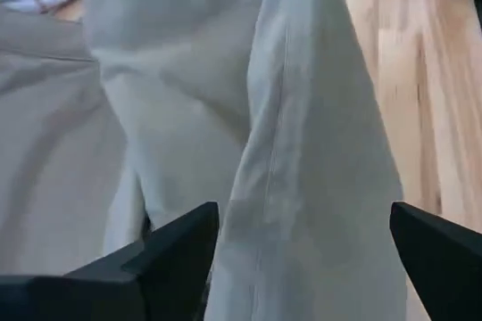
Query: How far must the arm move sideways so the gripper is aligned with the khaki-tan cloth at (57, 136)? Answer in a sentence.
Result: I need to move sideways to line up with the khaki-tan cloth at (57, 136), and the move is 19.1cm left.
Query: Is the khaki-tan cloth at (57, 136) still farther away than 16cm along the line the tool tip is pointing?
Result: No
